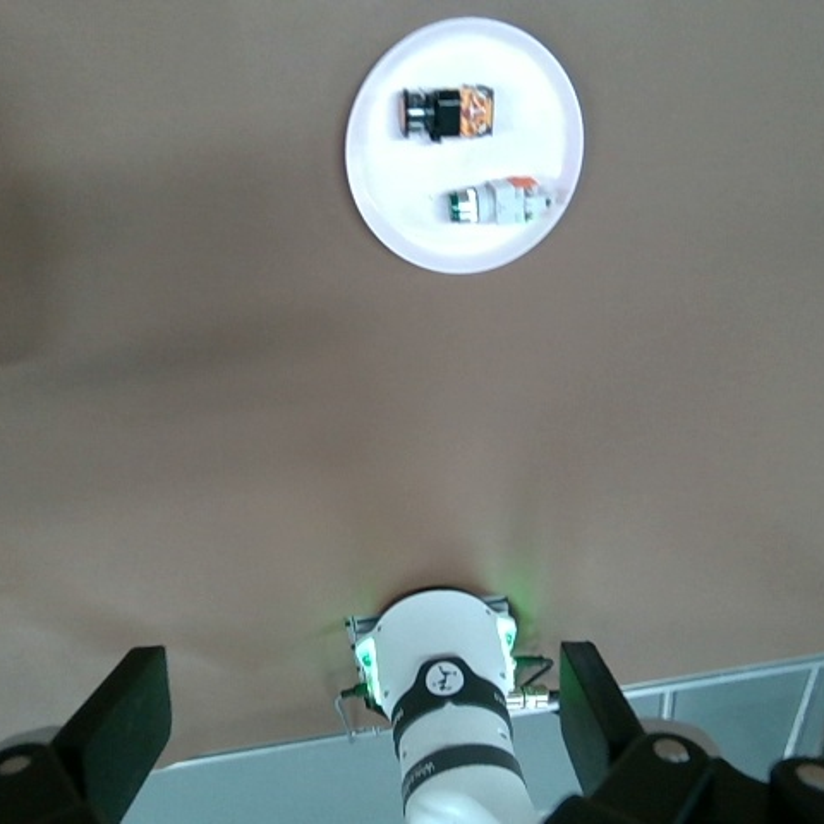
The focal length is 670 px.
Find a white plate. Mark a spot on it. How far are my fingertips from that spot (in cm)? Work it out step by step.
Where the fingertips would meet: pixel (363, 656), depth ≈ 16.4 cm
White plate: pixel (400, 175), depth ≈ 52.5 cm
Forward = object depth - fingertip depth = 52.5 - 16.4 = 36.1 cm
Right of the fingertips ≈ 0.6 cm
Down from the fingertips ≈ -24.9 cm
Straight-line distance = √(forward² + right² + down²) = √(36.1² + 0.6² + (-24.9)²) = 43.9 cm
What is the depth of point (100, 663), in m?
0.752
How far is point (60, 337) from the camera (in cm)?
56.3
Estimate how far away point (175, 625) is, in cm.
73.6
